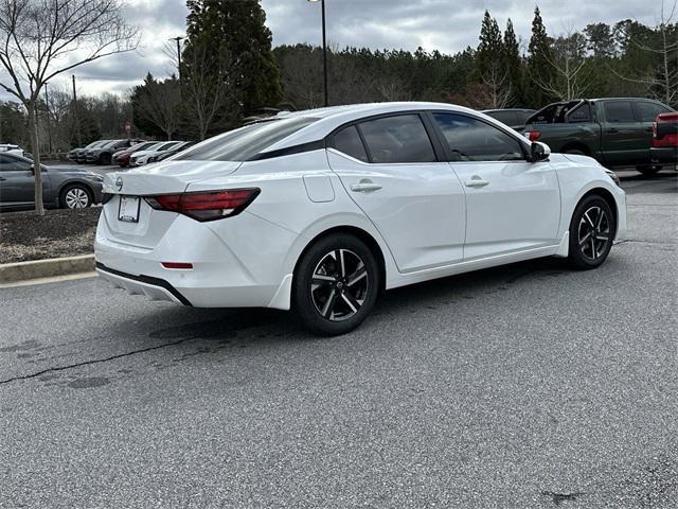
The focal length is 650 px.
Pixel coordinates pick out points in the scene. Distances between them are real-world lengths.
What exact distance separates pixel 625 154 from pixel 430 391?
1257 centimetres

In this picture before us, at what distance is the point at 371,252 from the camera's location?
15.0ft

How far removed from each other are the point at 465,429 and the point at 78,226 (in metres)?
7.51

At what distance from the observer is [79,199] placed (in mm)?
13211

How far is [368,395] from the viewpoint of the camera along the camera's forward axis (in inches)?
136

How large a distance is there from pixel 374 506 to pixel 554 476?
757 millimetres

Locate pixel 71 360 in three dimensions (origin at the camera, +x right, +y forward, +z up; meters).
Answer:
(-1.74, 4.20, -0.69)

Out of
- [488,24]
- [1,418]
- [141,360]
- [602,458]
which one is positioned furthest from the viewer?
[488,24]

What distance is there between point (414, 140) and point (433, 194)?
46 centimetres

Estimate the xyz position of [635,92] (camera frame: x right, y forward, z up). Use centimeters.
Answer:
(1820, 3975, 993)

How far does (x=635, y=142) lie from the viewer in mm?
14289

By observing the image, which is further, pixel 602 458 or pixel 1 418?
pixel 1 418

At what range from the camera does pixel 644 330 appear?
171 inches

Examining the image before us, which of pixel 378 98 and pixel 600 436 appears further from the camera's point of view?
pixel 378 98

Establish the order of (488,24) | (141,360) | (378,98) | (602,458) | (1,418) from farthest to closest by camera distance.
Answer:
(488,24), (378,98), (141,360), (1,418), (602,458)

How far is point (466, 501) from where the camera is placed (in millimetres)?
2457

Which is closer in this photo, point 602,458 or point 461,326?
point 602,458

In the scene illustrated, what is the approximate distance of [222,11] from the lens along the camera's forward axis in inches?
1549

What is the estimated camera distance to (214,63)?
34594 millimetres

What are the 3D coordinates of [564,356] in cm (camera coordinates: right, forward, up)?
(136, 390, -62)

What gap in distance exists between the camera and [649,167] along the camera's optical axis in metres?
15.6

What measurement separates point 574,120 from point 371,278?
11.1 m

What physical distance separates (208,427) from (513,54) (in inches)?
1906
